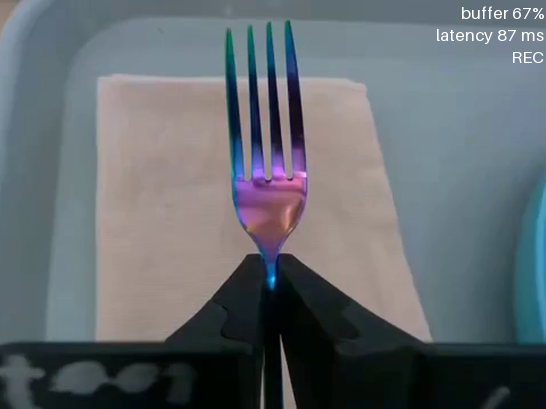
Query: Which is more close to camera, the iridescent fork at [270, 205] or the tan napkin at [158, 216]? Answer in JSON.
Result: {"result": "iridescent fork"}
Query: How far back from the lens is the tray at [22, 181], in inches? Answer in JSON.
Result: {"result_in": 4.9}
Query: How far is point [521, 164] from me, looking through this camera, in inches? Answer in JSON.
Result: {"result_in": 7.7}
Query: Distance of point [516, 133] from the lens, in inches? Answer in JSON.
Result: {"result_in": 8.0}
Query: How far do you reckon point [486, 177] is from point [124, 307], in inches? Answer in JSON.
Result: {"result_in": 6.9}
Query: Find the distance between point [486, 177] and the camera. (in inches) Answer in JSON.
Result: {"result_in": 7.4}
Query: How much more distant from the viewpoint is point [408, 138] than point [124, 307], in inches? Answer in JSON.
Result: {"result_in": 2.4}
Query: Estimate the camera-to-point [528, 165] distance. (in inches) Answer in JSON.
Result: {"result_in": 7.7}
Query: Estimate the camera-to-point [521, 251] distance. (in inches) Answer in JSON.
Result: {"result_in": 5.8}
